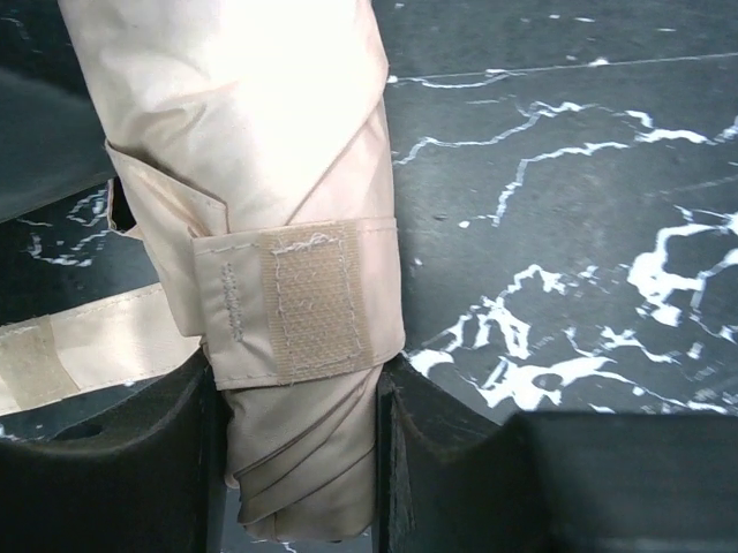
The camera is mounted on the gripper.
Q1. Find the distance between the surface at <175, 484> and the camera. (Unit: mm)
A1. 72 mm

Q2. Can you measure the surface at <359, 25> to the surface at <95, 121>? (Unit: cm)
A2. 7.4 cm

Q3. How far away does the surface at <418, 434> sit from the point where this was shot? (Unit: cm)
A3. 7.0 cm

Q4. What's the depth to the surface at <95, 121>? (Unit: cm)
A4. 12.4 cm

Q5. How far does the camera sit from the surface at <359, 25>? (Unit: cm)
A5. 9.8 cm

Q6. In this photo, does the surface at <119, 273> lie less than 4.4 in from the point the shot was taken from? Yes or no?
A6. No

